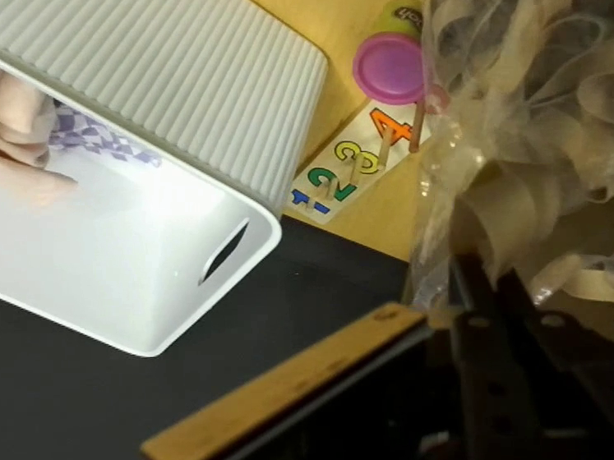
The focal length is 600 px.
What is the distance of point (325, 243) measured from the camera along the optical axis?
61.0 centimetres

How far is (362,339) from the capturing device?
11.7cm

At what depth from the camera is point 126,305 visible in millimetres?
577

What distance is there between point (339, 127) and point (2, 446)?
43.6 cm

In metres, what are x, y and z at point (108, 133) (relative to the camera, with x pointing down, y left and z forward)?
(-0.084, 0.170, 0.549)

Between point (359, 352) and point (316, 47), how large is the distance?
0.351m

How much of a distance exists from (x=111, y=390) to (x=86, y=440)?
4.9 centimetres

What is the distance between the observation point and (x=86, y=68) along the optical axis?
0.324 m

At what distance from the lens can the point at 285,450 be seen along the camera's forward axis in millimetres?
94

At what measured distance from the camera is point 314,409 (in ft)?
0.319

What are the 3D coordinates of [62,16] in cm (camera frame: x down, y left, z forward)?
(-11.0, 12.5, 33.2)

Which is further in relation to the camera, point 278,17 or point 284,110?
point 278,17

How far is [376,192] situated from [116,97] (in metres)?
0.263

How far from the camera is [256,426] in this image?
0.092 meters

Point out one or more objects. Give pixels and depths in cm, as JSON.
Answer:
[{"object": "number strip", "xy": [349, 166], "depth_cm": 50.9}, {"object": "small purple-lidded tub", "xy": [390, 67], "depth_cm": 36.9}]

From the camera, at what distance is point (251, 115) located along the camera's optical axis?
36.6 centimetres

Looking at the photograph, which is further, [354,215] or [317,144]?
[354,215]

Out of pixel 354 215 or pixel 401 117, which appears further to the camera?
pixel 354 215
